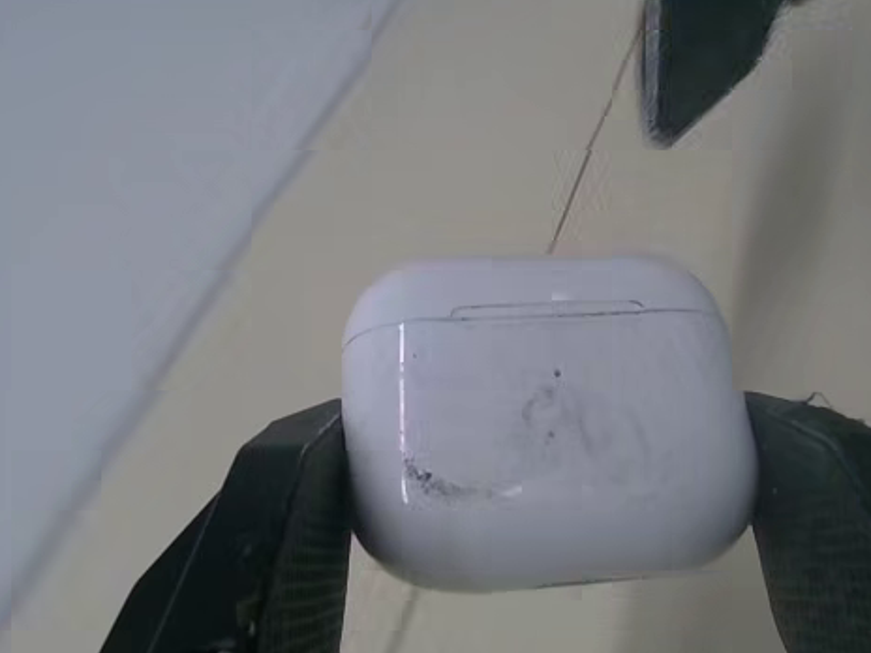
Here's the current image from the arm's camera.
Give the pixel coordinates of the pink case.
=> not in the image
How wide do my fingers need to spread to hold the white case at (550, 417) (cm)? Number only.
=> 4.9
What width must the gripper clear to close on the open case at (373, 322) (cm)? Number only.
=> not visible
